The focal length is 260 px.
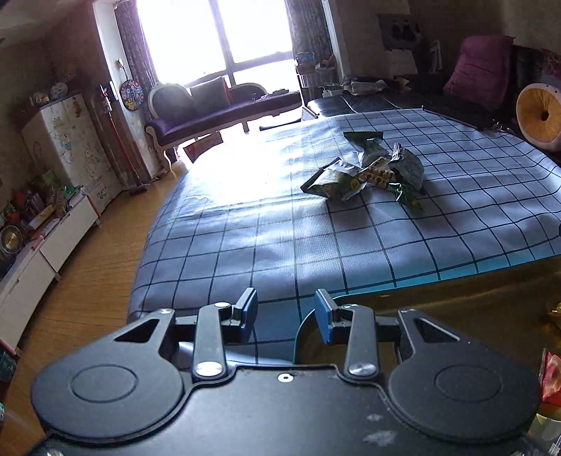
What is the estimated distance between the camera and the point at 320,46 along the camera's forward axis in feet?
7.148

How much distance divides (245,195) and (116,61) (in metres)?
2.842

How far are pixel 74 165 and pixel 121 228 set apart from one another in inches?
35.40

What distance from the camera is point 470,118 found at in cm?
41.2

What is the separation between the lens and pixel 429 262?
0.677ft

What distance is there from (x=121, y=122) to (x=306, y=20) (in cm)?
214.0

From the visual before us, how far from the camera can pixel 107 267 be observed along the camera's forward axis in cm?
141.1

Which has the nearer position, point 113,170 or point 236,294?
point 236,294

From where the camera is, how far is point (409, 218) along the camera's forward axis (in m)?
0.252

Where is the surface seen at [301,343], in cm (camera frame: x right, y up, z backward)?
(0.9, -7.8, -16.7)

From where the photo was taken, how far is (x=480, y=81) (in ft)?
3.976

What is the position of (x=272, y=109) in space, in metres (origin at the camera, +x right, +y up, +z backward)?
(-0.162, 1.221, -2.459)

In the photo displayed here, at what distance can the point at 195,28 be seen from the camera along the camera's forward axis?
2.219m

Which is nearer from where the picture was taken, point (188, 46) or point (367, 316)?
point (367, 316)

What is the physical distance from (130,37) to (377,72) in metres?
2.676

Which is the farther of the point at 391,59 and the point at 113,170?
the point at 113,170

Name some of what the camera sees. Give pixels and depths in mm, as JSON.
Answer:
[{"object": "table", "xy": [245, 253], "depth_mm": 269}]

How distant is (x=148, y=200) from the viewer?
6.866ft
